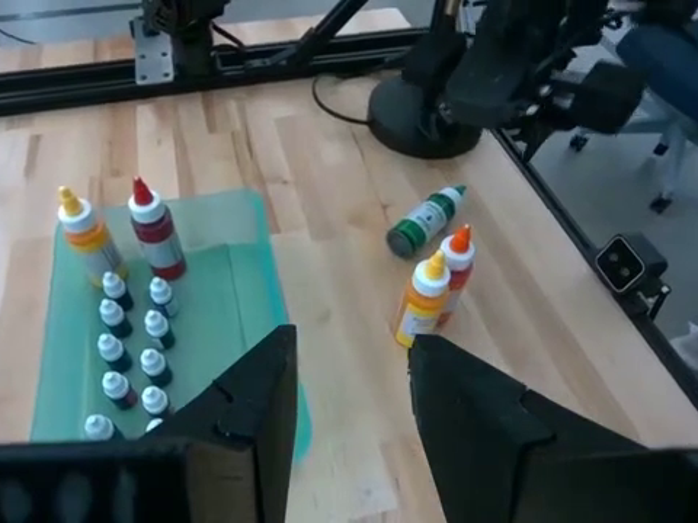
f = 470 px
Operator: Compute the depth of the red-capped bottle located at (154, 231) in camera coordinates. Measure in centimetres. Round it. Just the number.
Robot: 40
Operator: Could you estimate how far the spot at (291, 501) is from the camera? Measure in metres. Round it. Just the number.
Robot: 0.35
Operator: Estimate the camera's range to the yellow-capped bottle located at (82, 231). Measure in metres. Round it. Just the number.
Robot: 0.38
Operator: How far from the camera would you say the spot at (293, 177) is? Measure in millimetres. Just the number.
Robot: 555
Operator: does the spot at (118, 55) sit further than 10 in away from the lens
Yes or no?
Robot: Yes.
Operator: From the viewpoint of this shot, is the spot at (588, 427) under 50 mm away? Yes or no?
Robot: No.
